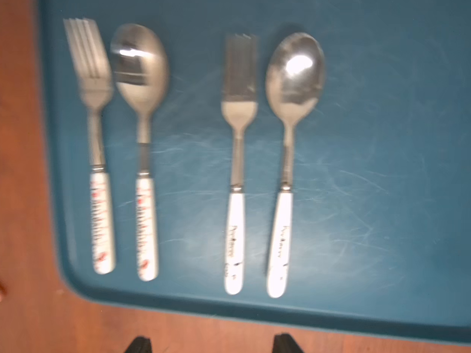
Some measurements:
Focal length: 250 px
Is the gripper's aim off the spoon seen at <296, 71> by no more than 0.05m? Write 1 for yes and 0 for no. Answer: 0
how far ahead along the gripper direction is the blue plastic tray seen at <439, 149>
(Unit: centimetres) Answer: 11.2cm in the pointing direction.
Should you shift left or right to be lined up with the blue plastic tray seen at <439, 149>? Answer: Easy: right.
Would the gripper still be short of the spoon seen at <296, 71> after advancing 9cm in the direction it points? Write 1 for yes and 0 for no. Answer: 1
